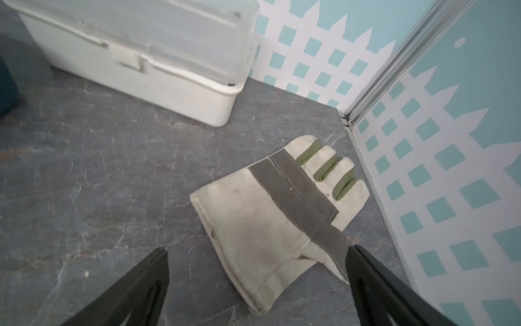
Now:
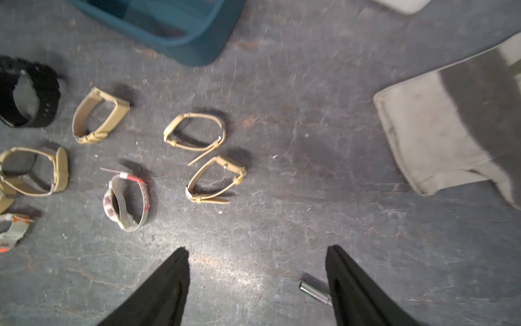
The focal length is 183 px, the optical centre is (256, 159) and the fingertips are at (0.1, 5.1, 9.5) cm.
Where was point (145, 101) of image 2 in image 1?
out of view
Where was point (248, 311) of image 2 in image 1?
out of view
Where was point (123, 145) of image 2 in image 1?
out of view
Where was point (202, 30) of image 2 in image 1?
out of view
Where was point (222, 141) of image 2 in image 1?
out of view
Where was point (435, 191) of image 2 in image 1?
[273, 301]
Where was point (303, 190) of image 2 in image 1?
out of view
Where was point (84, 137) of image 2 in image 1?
out of view
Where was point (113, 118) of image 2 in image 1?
out of view
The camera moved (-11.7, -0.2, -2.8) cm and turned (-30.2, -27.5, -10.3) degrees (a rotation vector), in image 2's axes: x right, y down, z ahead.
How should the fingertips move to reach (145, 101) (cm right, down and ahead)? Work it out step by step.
Same point in image 1: out of view, so can't triangulate
Depth by eye ≈ 25.0 cm
Right of the camera ≈ -15.3 cm
Down from the camera ≈ -7.3 cm
From the fingertips = (right, down, depth) - fingertips = (-15.3, -7.3, 25.0) - (0.1, 5.1, 9.5) = (-15.4, -12.4, 15.5) cm
Between the fingers? no
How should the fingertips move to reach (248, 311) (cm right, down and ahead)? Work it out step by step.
Same point in image 1: out of view, so can't triangulate
Depth by eye ≈ 21.7 cm
Right of the camera ≈ -1.0 cm
Down from the camera ≈ 16.9 cm
From the fingertips = (right, down, depth) - fingertips = (-1.0, 16.9, 21.7) - (0.1, 5.1, 9.5) = (-1.1, 11.8, 12.2) cm
Between the fingers? no
